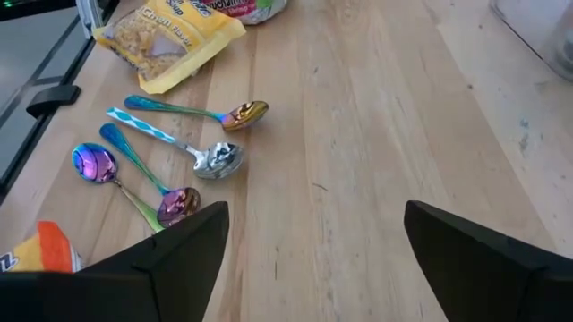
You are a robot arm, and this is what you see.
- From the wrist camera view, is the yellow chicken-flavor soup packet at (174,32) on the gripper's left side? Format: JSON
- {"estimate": true}
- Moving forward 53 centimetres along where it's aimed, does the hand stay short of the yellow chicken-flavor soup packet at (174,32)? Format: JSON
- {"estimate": false}
